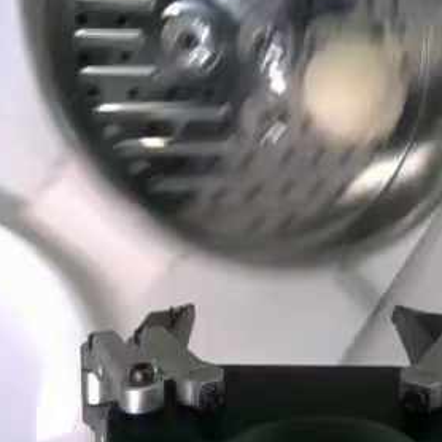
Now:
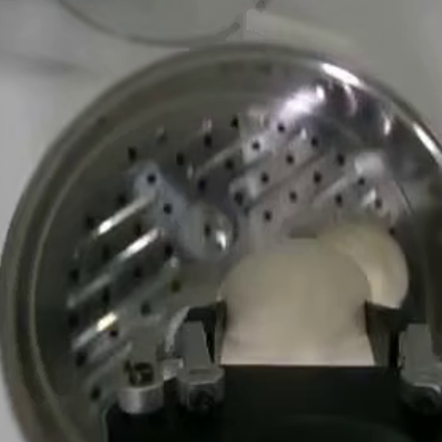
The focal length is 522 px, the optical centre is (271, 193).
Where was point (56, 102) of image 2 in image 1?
out of view
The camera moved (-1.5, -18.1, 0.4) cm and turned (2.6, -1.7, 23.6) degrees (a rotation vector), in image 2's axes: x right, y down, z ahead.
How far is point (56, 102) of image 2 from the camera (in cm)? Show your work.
Match in image 1: out of view, so can't triangulate
Depth by eye ≈ 50.6 cm
